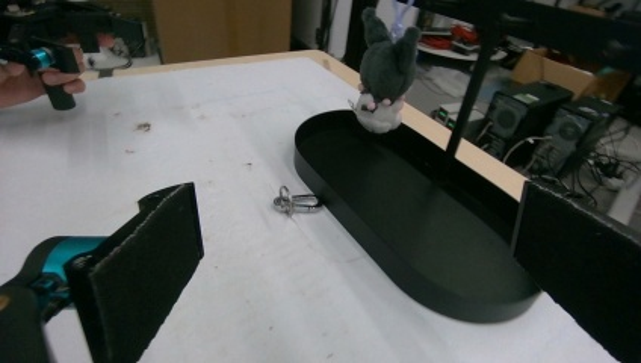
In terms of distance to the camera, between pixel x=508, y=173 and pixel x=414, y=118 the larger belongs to pixel x=414, y=118.
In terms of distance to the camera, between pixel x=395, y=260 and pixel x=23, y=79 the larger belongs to pixel x=23, y=79.
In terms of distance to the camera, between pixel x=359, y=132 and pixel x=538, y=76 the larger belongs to pixel x=538, y=76.
